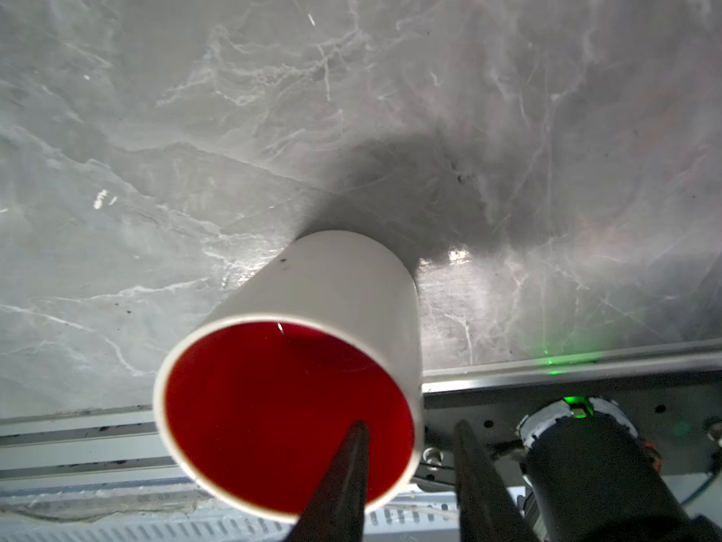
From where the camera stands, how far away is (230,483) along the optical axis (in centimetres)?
12.1

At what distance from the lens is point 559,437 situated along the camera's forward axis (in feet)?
0.509

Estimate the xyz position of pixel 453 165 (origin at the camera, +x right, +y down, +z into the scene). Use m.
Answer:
(0.044, -0.047, 0.136)

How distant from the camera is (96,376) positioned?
0.740 feet

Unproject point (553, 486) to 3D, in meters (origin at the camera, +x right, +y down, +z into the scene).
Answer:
(0.096, 0.101, 0.141)

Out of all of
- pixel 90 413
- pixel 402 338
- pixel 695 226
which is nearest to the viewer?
pixel 402 338

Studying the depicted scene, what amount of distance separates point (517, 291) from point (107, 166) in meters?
0.215

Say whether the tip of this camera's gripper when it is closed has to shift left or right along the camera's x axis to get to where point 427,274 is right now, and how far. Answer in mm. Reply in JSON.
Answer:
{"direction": "right", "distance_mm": 23}

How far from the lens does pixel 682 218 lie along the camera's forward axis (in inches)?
4.94

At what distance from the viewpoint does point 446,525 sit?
9.01 inches

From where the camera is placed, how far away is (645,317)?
147mm

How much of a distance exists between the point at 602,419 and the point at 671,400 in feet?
0.132

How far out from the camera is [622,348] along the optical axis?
0.157m

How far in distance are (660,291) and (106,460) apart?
1.240 feet

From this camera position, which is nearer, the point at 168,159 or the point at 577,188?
the point at 577,188

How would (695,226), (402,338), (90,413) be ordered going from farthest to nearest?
1. (90,413)
2. (695,226)
3. (402,338)

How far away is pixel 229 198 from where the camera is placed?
0.162 meters

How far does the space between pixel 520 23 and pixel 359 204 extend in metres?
0.098

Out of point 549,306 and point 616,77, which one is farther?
point 549,306

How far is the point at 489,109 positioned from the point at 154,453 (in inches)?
11.75

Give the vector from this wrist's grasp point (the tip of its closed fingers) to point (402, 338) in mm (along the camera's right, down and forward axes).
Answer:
(1, -26, 10)

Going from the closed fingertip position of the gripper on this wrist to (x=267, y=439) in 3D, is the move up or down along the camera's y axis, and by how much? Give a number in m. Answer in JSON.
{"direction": "down", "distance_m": 0.019}

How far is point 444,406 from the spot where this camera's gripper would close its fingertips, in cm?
9.8

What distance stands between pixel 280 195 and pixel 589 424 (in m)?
0.205

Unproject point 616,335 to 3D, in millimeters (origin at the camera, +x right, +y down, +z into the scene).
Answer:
(147, 35, 155)

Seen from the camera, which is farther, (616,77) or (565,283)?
(565,283)

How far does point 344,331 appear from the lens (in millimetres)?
88
